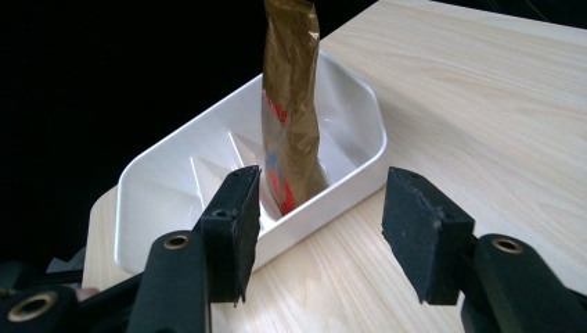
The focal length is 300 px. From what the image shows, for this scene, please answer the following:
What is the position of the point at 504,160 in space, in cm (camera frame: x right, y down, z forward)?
(17.1, -0.5, 24.2)

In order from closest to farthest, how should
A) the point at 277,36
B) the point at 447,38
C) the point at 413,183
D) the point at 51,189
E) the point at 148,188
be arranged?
1. the point at 413,183
2. the point at 277,36
3. the point at 148,188
4. the point at 447,38
5. the point at 51,189

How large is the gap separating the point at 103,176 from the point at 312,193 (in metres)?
1.029

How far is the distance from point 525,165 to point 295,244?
0.198 m

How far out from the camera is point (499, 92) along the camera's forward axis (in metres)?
0.284

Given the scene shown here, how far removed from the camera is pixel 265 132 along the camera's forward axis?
0.910ft

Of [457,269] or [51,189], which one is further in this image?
[51,189]

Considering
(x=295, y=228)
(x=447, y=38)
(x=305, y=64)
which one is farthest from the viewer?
(x=447, y=38)

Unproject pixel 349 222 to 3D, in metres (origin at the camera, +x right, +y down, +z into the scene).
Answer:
(0.050, 0.050, 0.267)

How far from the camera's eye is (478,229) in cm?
21.9

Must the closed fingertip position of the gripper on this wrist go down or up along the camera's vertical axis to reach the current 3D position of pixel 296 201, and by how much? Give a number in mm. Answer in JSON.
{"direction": "down", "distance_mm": 24}

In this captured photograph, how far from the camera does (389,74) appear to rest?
0.370m

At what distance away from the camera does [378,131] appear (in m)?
0.253

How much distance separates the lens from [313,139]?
22.5 cm

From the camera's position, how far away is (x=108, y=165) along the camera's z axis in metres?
1.010

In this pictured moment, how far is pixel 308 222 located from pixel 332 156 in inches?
3.77

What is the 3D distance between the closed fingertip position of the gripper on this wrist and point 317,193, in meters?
0.146

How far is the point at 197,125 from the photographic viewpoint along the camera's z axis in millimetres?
309

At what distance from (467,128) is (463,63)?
0.322 ft

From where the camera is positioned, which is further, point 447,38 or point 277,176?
point 447,38

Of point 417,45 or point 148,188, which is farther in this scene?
point 417,45

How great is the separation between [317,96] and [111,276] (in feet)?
1.066

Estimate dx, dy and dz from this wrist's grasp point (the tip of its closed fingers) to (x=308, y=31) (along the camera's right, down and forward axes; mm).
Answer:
(0, -88, 69)

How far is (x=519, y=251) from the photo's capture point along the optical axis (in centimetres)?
6.3

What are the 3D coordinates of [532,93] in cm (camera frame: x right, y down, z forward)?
(21.5, -6.5, 26.9)

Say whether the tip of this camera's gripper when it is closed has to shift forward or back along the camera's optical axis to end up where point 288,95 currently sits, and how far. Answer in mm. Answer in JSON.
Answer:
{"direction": "forward", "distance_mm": 110}

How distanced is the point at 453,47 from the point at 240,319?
367 millimetres
